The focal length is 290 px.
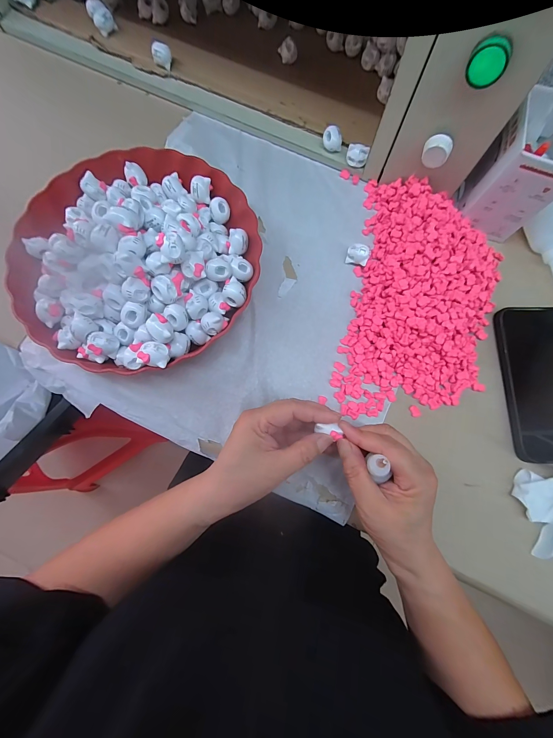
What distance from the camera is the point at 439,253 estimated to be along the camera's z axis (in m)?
0.300

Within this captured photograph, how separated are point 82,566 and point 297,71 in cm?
61.2

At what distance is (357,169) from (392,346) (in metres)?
0.230

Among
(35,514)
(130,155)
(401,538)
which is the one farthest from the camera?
(35,514)

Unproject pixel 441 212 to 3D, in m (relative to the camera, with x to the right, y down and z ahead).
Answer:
(0.178, -0.169, 0.315)

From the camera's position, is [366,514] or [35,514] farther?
[35,514]

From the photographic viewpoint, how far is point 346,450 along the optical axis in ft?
0.796

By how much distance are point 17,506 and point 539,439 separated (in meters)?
1.495

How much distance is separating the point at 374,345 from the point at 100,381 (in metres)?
0.286

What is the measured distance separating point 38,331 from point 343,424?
0.295 meters

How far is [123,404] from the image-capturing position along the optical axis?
29.4 centimetres

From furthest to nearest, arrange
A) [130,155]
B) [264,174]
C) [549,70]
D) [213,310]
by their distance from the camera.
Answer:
1. [549,70]
2. [264,174]
3. [130,155]
4. [213,310]

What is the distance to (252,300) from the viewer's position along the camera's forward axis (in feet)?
1.059

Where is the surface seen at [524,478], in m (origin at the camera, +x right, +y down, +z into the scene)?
(0.242, 0.106, 0.284)

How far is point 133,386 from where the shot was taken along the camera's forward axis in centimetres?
30.4

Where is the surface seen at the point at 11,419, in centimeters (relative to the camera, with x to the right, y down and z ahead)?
(-39.8, 7.6, 43.8)

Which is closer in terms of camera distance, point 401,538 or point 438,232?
point 401,538

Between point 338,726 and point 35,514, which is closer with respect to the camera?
point 338,726

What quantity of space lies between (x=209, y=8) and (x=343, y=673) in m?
0.847

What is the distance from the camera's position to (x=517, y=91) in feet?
0.785

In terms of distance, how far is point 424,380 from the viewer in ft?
0.998

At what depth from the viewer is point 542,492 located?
275mm

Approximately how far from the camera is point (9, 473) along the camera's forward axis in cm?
48.2
